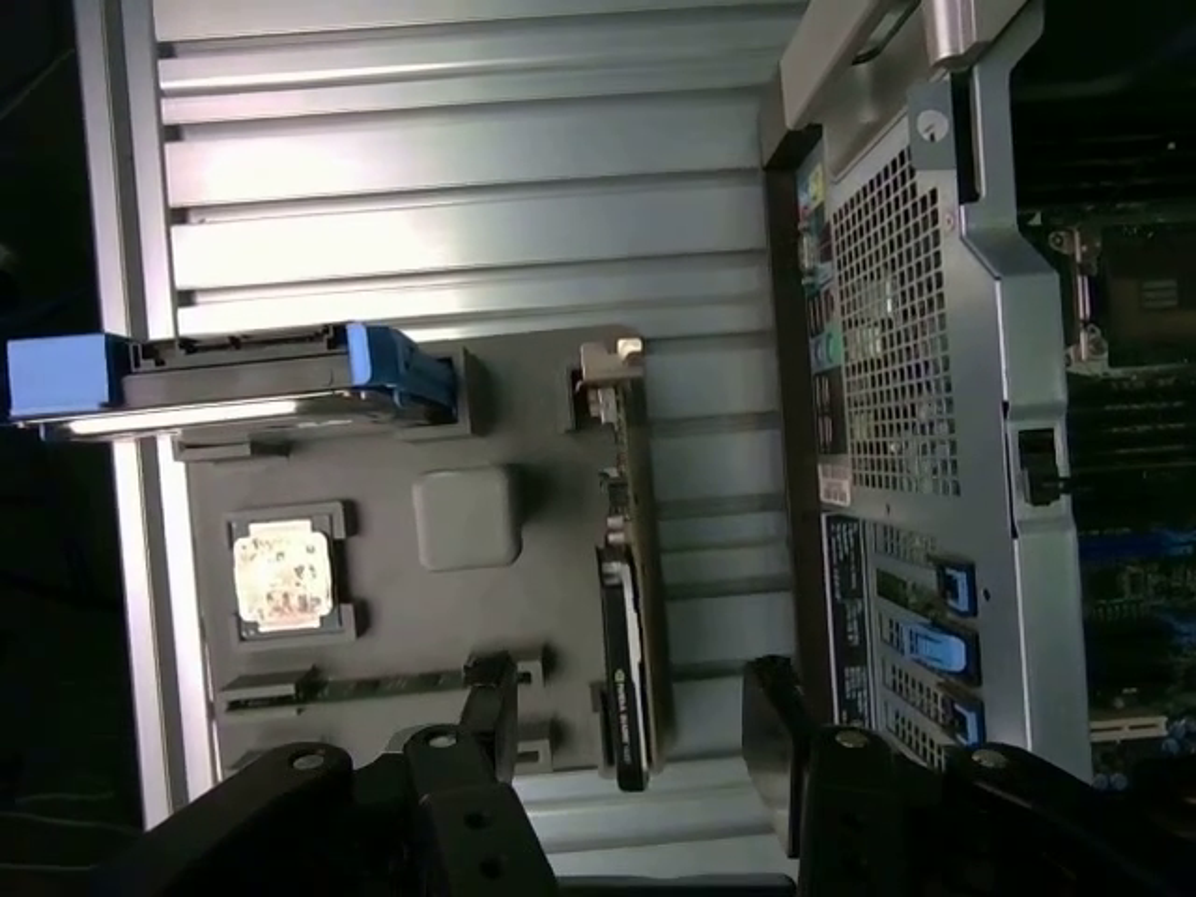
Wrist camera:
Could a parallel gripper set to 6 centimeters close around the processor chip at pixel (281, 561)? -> yes
